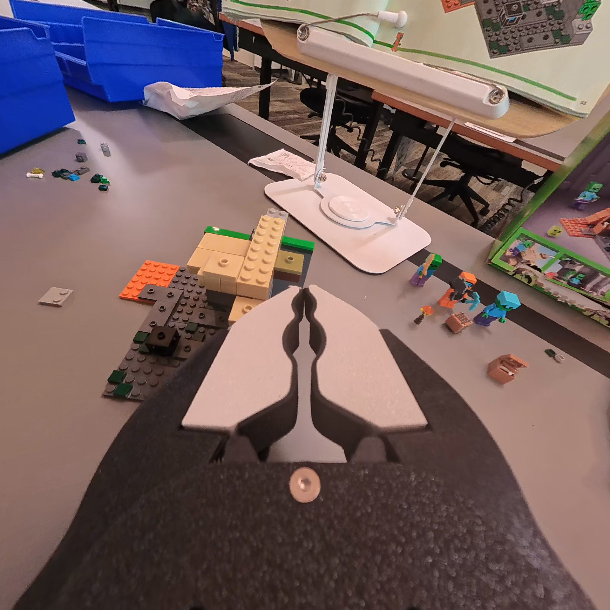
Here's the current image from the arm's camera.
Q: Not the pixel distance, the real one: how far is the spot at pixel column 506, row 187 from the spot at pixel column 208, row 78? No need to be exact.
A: 343 centimetres
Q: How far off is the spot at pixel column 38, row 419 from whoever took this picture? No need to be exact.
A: 15 centimetres
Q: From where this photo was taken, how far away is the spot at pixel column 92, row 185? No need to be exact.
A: 31 centimetres
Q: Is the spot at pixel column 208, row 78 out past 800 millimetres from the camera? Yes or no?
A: no
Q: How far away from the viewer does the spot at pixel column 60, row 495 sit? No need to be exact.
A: 14 centimetres
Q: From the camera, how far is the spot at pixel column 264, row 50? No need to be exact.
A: 168 centimetres
